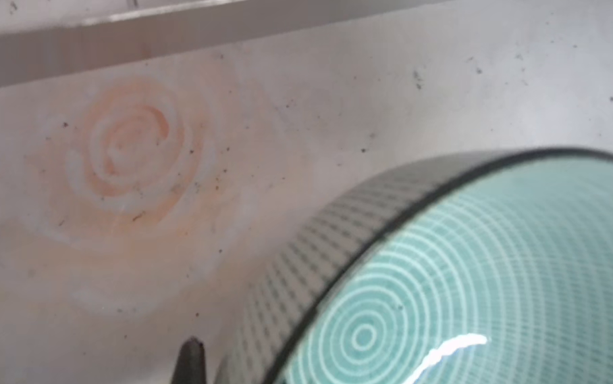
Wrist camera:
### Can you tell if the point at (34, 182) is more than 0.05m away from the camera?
Yes

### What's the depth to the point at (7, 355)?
11cm

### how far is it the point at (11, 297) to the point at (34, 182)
3cm

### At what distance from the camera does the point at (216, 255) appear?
13cm

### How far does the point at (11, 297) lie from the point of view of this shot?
11cm

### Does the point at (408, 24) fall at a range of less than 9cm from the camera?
No

